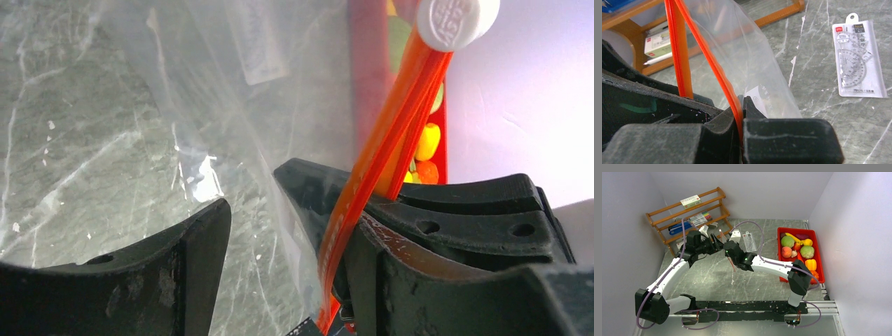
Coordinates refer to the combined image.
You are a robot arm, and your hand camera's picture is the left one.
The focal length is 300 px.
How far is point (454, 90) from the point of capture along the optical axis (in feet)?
2.326

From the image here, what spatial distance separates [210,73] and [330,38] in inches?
9.62

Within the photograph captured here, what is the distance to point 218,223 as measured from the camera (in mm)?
125

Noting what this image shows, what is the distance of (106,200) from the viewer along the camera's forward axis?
271 mm

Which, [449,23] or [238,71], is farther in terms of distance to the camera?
[238,71]

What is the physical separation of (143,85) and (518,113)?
0.709m

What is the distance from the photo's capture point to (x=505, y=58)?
629 mm

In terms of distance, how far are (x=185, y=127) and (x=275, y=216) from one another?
0.561ft

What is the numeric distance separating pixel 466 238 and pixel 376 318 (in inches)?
2.36

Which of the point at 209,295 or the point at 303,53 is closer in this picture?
the point at 209,295

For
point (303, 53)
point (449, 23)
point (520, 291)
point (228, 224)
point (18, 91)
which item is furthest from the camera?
point (303, 53)

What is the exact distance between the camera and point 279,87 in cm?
42.1

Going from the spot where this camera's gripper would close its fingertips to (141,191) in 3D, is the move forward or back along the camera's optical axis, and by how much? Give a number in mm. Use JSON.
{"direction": "forward", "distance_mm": 143}

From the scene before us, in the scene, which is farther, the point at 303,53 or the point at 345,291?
the point at 303,53

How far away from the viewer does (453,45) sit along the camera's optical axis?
0.274 ft

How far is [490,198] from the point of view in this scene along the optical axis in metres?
0.135

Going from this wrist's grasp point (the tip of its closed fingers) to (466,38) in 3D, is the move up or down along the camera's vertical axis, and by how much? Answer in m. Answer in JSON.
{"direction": "up", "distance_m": 0.053}

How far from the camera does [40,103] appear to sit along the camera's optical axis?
23.6 centimetres

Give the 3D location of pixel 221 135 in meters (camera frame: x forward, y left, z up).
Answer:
(0.356, 0.088, 0.040)

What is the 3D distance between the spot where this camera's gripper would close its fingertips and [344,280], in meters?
0.048

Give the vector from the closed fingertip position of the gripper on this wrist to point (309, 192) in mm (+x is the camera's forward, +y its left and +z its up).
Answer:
(3, -13, 6)

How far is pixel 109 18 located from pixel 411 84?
0.954 ft

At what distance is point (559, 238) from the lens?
4.44 inches

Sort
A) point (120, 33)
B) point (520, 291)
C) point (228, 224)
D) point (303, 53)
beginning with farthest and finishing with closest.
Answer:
point (303, 53) > point (120, 33) > point (228, 224) > point (520, 291)

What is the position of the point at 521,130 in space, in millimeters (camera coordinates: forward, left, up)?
(637, -480, 84)

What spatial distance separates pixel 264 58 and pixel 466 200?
0.328 m

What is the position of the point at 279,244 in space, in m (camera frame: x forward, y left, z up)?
(0.426, 0.023, -0.105)
